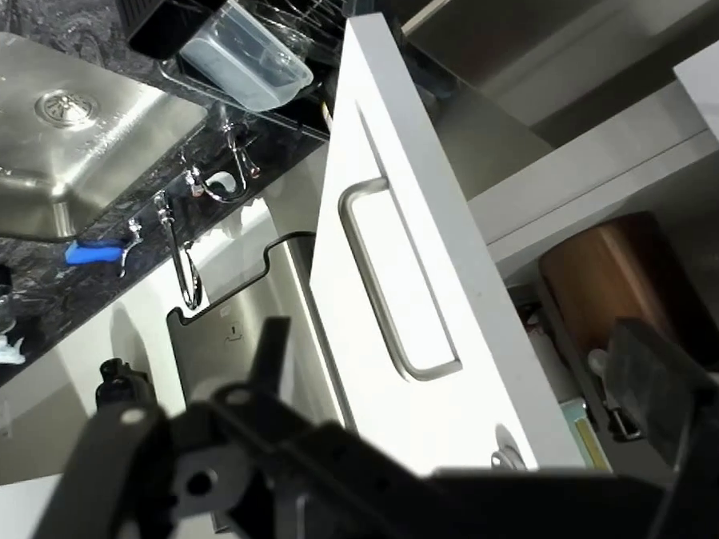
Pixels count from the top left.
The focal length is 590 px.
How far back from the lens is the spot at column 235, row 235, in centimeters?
100 cm
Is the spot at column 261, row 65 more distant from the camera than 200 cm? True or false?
False
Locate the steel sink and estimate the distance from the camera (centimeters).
column 37, row 144, 127 cm
